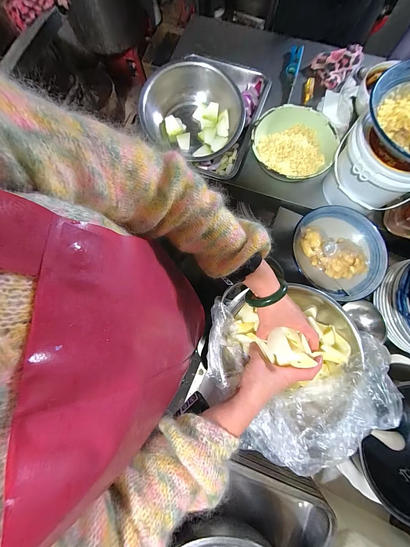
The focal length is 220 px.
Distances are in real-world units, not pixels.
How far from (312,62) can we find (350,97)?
0.202 m

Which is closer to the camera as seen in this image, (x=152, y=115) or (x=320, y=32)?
(x=152, y=115)

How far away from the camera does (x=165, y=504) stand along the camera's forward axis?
0.837 feet

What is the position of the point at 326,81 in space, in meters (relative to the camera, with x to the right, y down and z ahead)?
(0.386, -0.609, 0.690)

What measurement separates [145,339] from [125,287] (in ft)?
0.213

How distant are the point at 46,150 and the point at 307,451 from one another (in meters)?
0.489

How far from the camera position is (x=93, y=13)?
1297 mm

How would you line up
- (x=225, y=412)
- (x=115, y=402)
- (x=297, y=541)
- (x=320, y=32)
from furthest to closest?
(x=320, y=32)
(x=297, y=541)
(x=225, y=412)
(x=115, y=402)

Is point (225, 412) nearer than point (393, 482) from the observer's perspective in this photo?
Yes

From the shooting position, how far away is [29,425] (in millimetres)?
138

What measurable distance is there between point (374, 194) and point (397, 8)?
1.408m

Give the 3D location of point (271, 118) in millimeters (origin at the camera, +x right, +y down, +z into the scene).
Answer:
(192, -446, 627)

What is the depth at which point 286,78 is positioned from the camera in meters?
0.731

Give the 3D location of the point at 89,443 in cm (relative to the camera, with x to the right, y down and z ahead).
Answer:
(-8.6, 12.8, 16.3)

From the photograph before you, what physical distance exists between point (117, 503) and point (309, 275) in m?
0.580

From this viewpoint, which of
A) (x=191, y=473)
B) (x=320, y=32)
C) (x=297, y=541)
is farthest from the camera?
(x=320, y=32)

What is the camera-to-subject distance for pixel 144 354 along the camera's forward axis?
227mm

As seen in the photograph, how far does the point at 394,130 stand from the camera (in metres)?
0.411

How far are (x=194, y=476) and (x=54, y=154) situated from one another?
36.9cm

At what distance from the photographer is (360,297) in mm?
532

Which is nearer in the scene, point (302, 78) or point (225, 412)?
point (225, 412)

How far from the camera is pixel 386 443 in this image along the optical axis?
1.616 feet

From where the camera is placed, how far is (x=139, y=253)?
23.4cm
